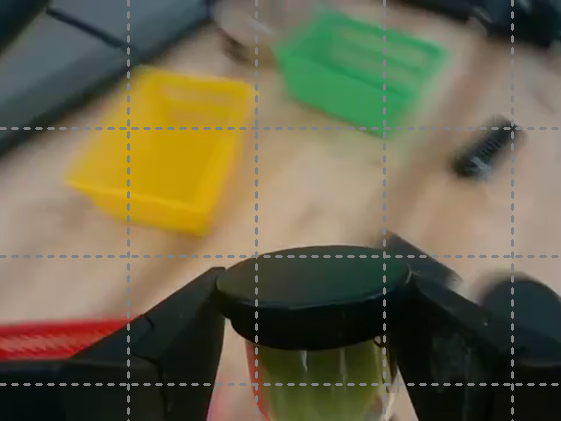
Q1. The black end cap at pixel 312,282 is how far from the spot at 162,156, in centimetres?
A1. 32 cm.

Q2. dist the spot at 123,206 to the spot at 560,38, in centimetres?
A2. 56 cm.

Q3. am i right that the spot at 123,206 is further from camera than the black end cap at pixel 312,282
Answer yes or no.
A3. Yes.

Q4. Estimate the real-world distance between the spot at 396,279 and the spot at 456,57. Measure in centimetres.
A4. 50 cm.

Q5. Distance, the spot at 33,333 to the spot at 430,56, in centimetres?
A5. 43 cm.

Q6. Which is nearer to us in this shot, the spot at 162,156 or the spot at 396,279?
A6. The spot at 396,279.

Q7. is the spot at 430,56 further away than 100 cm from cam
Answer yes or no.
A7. No.

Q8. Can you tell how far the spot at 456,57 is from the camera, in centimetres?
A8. 49 cm.

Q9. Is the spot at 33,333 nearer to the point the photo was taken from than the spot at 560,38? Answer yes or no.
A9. Yes.

